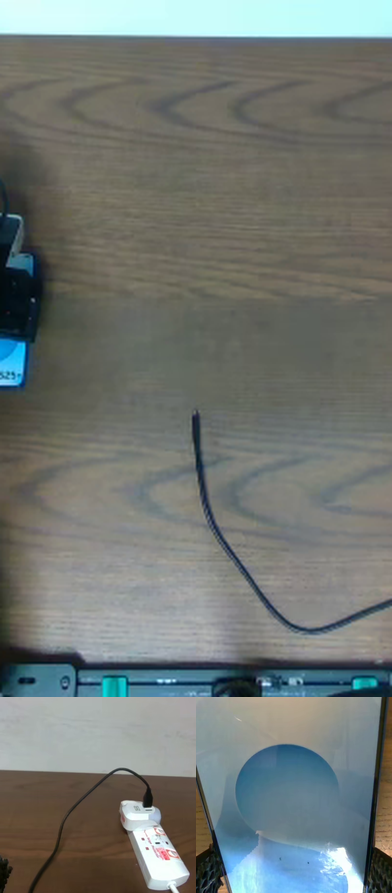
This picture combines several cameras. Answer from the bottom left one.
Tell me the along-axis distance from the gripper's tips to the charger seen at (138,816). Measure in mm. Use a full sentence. Depth-wise, along the approach, the charger seen at (138,816) lies in front of the fingers by 232 mm.
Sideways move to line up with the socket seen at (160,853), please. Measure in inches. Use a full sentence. The lateral move that lines the hand up with the socket seen at (160,853) is 3.7 in to the right.
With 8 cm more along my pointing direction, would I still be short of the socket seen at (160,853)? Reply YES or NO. YES
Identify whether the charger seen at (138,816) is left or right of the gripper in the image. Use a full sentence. The side of the gripper that the charger seen at (138,816) is on is the right.
